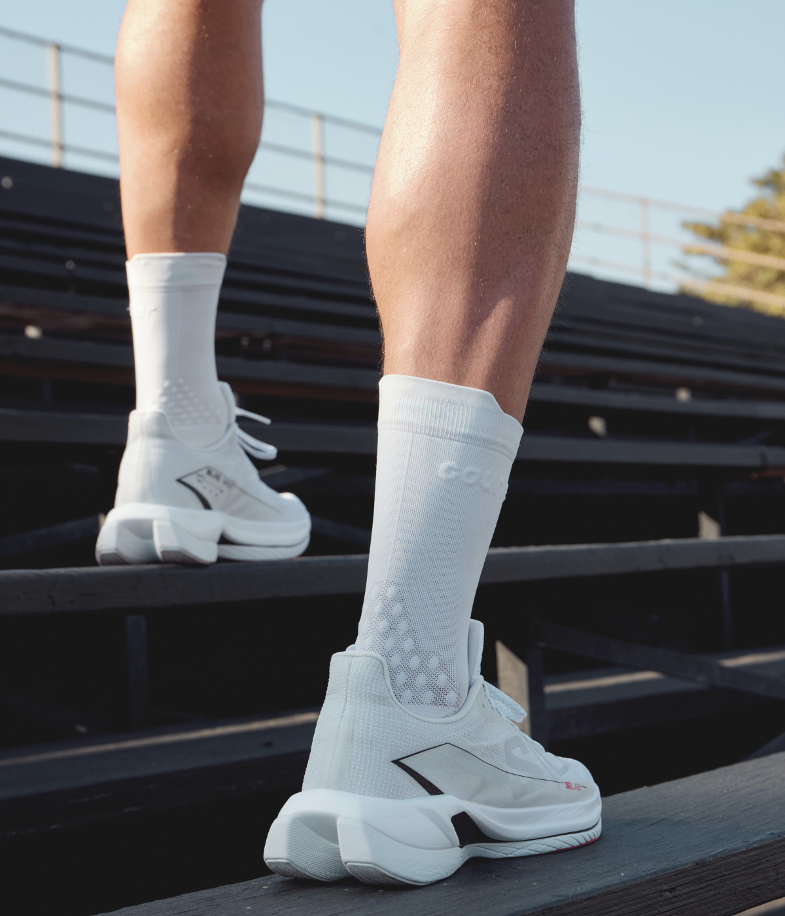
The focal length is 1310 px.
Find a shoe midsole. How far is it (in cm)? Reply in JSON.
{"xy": [441, 812], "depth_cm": 69.5}
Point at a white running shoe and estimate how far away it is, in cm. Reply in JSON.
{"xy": [424, 785], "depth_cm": 70.3}
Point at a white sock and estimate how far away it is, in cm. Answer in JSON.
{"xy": [434, 532], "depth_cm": 71.3}
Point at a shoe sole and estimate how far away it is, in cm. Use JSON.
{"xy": [396, 839], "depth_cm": 67.4}
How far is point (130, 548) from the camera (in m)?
0.950
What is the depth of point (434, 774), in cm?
70.7
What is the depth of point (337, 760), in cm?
69.2
